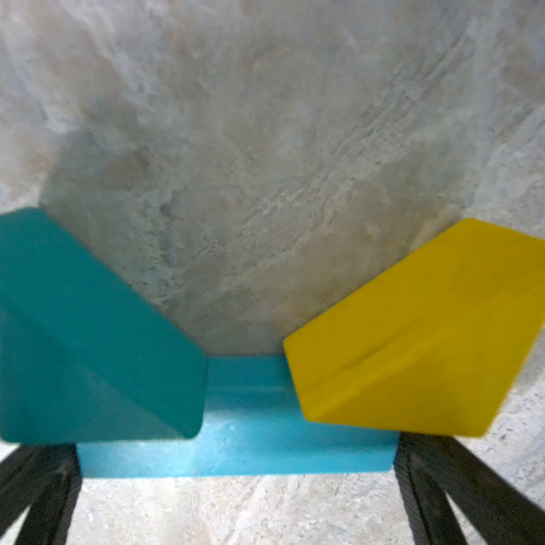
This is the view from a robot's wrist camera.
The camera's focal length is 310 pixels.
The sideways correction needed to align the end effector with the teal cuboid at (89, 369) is 1 inch left.
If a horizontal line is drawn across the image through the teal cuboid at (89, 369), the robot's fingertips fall below it.
